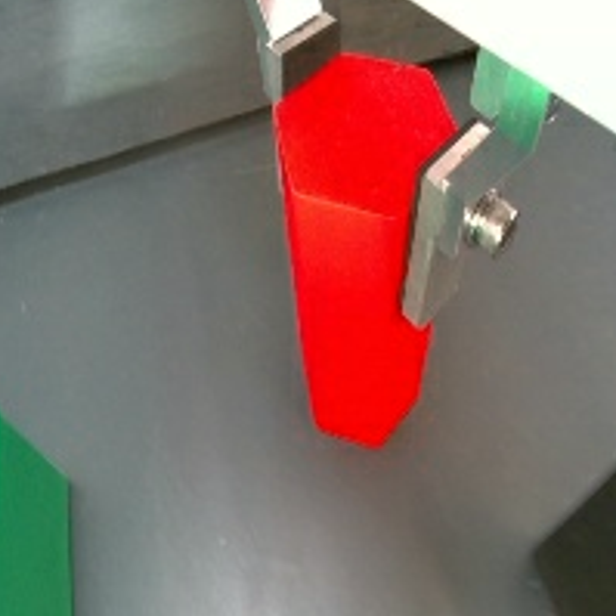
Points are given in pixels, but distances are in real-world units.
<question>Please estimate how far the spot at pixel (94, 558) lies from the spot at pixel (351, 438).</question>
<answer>10.3 centimetres</answer>
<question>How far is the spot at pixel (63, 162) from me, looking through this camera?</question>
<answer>26.2 centimetres</answer>
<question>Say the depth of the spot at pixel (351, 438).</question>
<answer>19.1 centimetres</answer>
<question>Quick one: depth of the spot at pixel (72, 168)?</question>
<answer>27.2 centimetres</answer>
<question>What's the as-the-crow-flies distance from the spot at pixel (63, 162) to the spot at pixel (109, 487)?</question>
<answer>13.9 centimetres</answer>
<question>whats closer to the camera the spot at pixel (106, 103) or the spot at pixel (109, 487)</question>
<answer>the spot at pixel (109, 487)</answer>
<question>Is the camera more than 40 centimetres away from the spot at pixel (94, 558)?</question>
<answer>no</answer>
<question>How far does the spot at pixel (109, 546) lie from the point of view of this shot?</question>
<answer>18.4 centimetres</answer>
